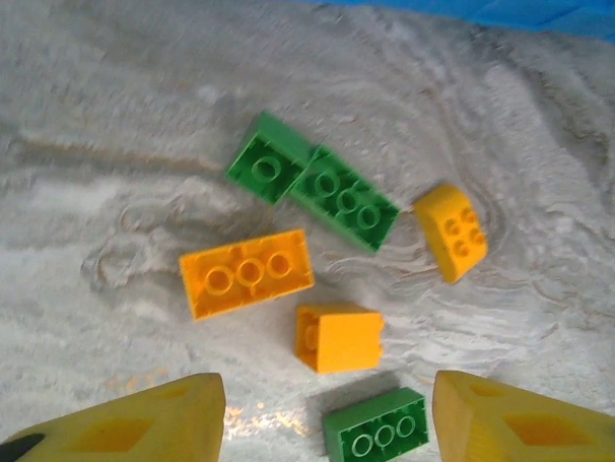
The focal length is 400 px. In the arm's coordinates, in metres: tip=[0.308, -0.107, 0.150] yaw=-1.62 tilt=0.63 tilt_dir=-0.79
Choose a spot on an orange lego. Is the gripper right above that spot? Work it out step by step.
Orange lego: pixel (231, 276)
Going straight down, the gripper lands at: (226, 317)
Gap right in the picture: about 0.003 m
Gap up in the picture: about 0.020 m
Picture right, in the arm's axes = (cos(yaw), sin(yaw)) = (cos(-1.62), sin(-1.62)) = (-0.049, -0.999)
Picture up, in the arm's axes = (-sin(yaw), cos(yaw)) = (0.999, -0.049)
Move = gap right * picture right + gap up * picture up = 0.003 * (-0.049, -0.999) + 0.020 * (0.999, -0.049) = (0.020, -0.004) m
Target = tip + move = (0.308, -0.107) + (0.020, -0.004) = (0.328, -0.111) m
Length of the move = sqrt(0.020^2 + (-0.004)^2) = 0.02040 m
Lined up (within 0.02 m)? 0.02040 >= 0.02, so no
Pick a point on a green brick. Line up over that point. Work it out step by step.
Green brick: pixel (376, 431)
Going straight down, the gripper lands at: (226, 317)
Gap right in the picture: about 0.090 m
Gap up in the picture: about -0.077 m
Picture right, in the arm's axes = (cos(yaw), sin(yaw)) = (cos(-1.62), sin(-1.62)) = (-0.049, -0.999)
Picture up, in the arm's axes = (-sin(yaw), cos(yaw)) = (0.999, -0.049)
Move = gap right * picture right + gap up * picture up = 0.090 * (-0.049, -0.999) + (-0.077) * (0.999, -0.049) = (-0.081, -0.086) m
Target = tip + move = (0.308, -0.107) + (-0.081, -0.086) = (0.227, -0.193) m
Length of the move = sqrt((-0.081)^2 + (-0.086)^2) = 0.118 m
Already lined up (within 0.02 m)? 0.118 >= 0.02, so no
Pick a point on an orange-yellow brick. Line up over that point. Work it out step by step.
Orange-yellow brick: pixel (338, 335)
Going straight down, the gripper lands at: (226, 317)
Gap right in the picture: about 0.058 m
Gap up in the picture: about -0.013 m
Picture right, in the arm's axes = (cos(yaw), sin(yaw)) = (cos(-1.62), sin(-1.62)) = (-0.049, -0.999)
Picture up, in the arm's axes = (-sin(yaw), cos(yaw)) = (0.999, -0.049)
Move = gap right * picture right + gap up * picture up = 0.058 * (-0.049, -0.999) + (-0.013) * (0.999, -0.049) = (-0.016, -0.057) m
Target = tip + move = (0.308, -0.107) + (-0.016, -0.057) = (0.292, -0.164) m
Length of the move = sqrt((-0.016)^2 + (-0.057)^2) = 0.059 m
Already lined up (within 0.02 m)? 0.059 >= 0.02, so no
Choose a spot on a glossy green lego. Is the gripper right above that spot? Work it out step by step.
Glossy green lego: pixel (329, 188)
Going straight down, the gripper lands at: (226, 317)
Gap right in the picture: about 0.058 m
Gap up in the picture: about 0.067 m
Picture right, in the arm's axes = (cos(yaw), sin(yaw)) = (cos(-1.62), sin(-1.62)) = (-0.049, -0.999)
Picture up, in the arm's axes = (-sin(yaw), cos(yaw)) = (0.999, -0.049)
Move = gap right * picture right + gap up * picture up = 0.058 * (-0.049, -0.999) + 0.067 * (0.999, -0.049) = (0.064, -0.061) m
Target = tip + move = (0.308, -0.107) + (0.064, -0.061) = (0.372, -0.168) m
Length of the move = sqrt(0.064^2 + (-0.061)^2) = 0.088 m
Lined up (within 0.02 m)? 0.088 >= 0.02, so no
